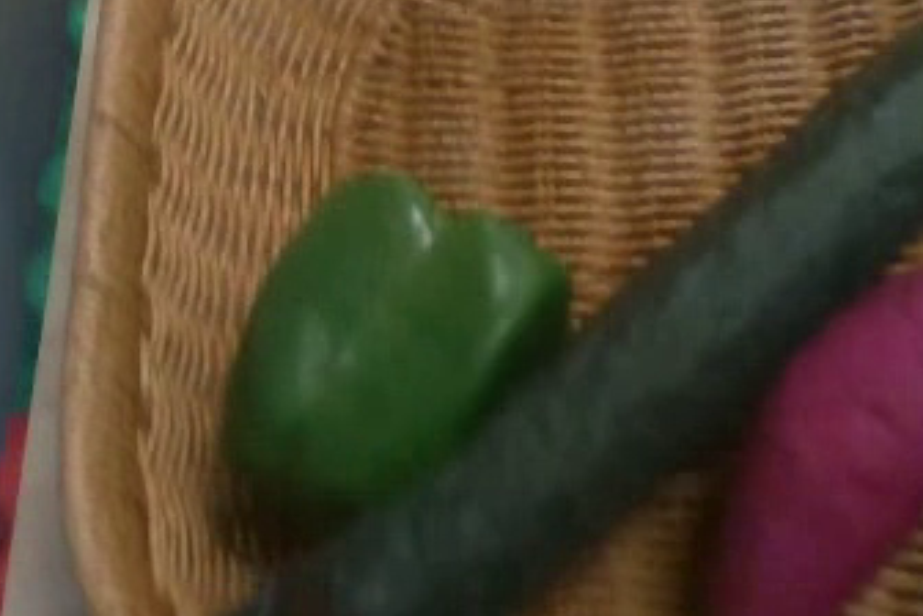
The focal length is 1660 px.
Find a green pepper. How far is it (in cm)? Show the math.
Location: (399, 312)
Edges: (243, 471), (495, 218)
Size in the image = √((495 - 243)² + (471 - 218)²) = 357 px
Real size ≈ 8.0 cm
Distance from the camera = focal length · real size / size in the image = 1660 · 8.0 / 357 = 37.2 cm
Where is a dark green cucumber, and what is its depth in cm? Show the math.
Location: (668, 372)
Edges: (626, 286), (744, 421)
Size in the image = √((744 - 626)² + (421 - 286)²) = 179 px
Real size ≈ 4.2 cm
Distance from the camera = focal length · real size / size in the image = 1660 · 4.2 / 179 = 38.9 cm
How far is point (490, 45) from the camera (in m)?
0.474
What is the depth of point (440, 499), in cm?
33.9
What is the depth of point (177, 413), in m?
0.397
